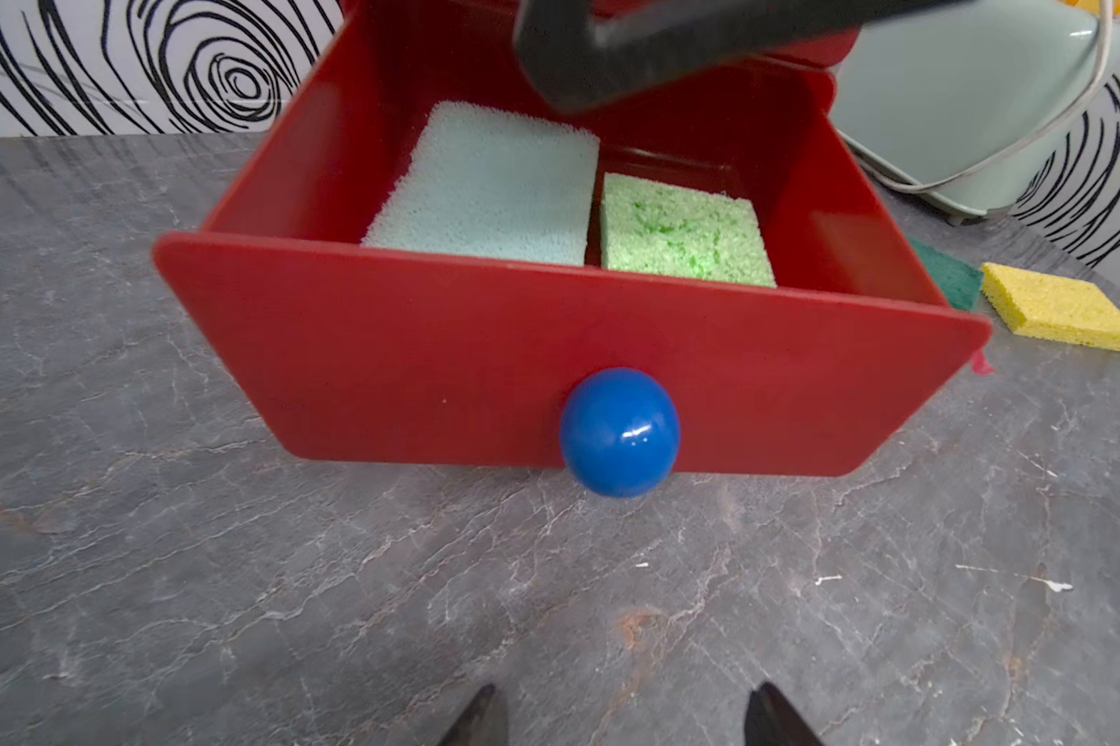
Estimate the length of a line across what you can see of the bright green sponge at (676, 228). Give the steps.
Actual size ~ 6.8 cm
Edges: (602, 220), (761, 238)
Size in the image = sqrt((761 - 602)**2 + (238 - 220)**2) = 160 px
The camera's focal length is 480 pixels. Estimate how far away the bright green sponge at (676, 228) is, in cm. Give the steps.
Distance = focal length * actual size / size in the image = 480 * 6.8 / 160 = 20.4 cm
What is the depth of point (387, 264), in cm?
9.4
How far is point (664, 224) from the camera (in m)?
0.198
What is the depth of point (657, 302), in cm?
10.6
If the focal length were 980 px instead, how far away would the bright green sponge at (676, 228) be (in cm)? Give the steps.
Distance = focal length * actual size / size in the image = 980 * 6.8 / 160 = 41.6 cm
